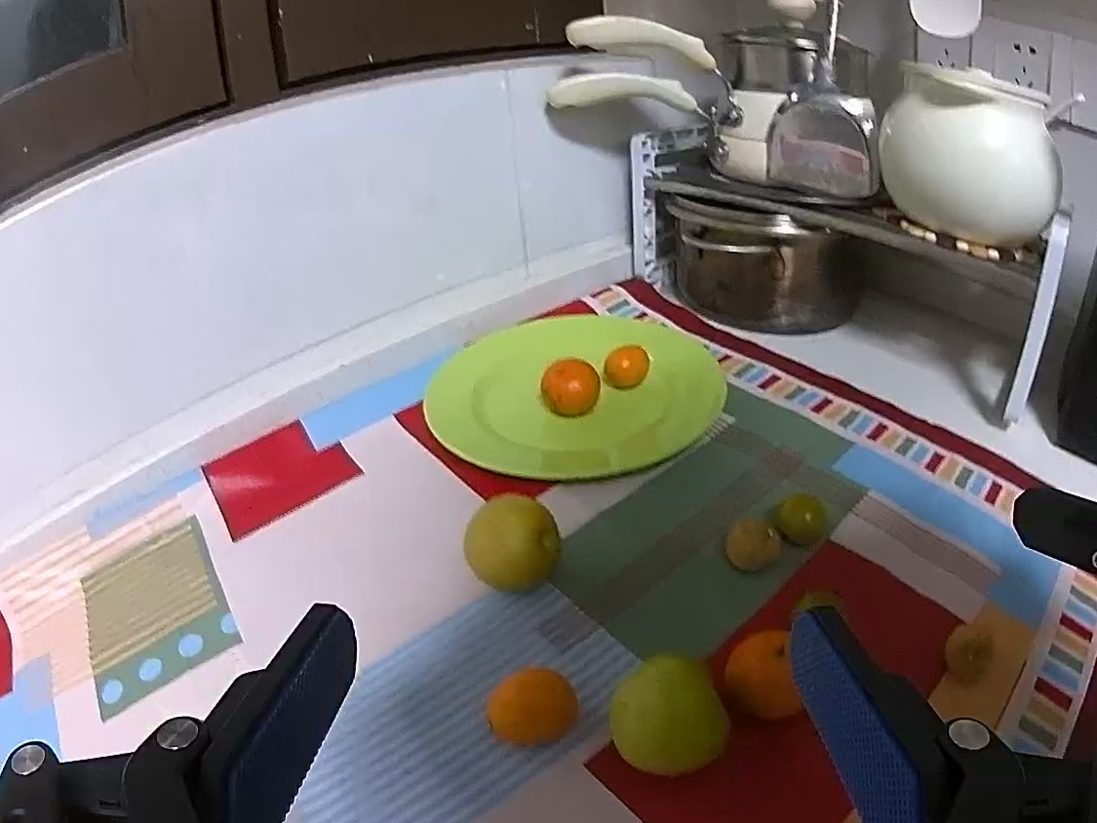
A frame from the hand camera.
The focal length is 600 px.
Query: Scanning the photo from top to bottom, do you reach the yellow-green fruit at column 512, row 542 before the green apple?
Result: yes
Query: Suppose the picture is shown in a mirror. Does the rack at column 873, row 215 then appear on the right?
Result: no
